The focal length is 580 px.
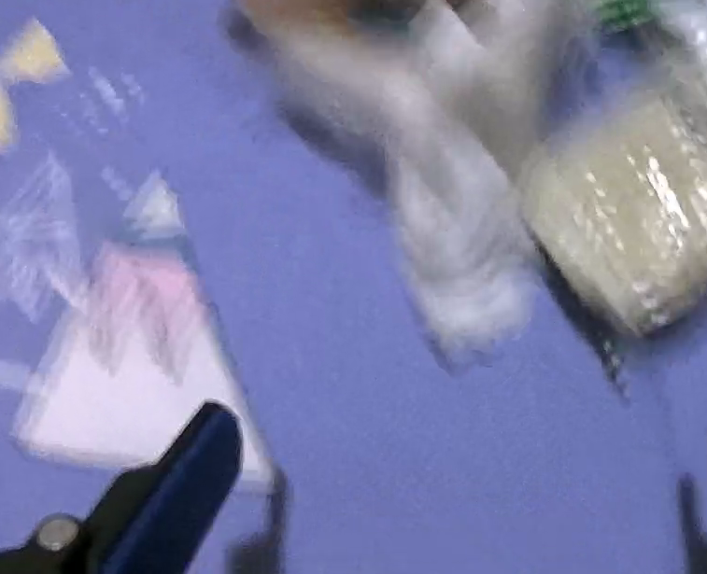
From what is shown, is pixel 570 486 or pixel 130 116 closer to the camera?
pixel 570 486

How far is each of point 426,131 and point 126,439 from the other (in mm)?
117

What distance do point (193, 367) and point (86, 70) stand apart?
180 mm

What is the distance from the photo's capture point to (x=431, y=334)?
154 millimetres

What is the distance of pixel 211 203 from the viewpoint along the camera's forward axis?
189 millimetres

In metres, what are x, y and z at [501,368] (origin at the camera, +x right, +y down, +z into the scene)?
(0.038, 0.022, 0.146)

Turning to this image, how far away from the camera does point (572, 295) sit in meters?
0.155

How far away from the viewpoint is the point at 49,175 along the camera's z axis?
210 mm

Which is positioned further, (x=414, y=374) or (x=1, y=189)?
(x=1, y=189)

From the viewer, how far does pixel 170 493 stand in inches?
3.54

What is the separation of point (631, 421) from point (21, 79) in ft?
1.034

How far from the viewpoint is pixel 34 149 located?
222 mm

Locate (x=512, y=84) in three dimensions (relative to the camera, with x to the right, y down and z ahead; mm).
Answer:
(40, -53, 139)

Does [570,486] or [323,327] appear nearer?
[570,486]

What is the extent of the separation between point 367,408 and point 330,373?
0.046 ft

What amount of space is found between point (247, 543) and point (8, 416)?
90 mm

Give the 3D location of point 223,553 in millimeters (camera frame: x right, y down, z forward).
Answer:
(-35, 65, 130)

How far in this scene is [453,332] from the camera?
0.153 metres

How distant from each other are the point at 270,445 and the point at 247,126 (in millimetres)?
120

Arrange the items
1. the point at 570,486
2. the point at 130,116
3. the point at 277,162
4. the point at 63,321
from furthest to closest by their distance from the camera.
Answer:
1. the point at 130,116
2. the point at 277,162
3. the point at 63,321
4. the point at 570,486

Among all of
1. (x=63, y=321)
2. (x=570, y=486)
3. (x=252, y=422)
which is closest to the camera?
(x=570, y=486)

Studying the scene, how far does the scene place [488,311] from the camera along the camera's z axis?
0.505 ft

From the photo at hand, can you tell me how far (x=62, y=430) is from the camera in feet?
0.502
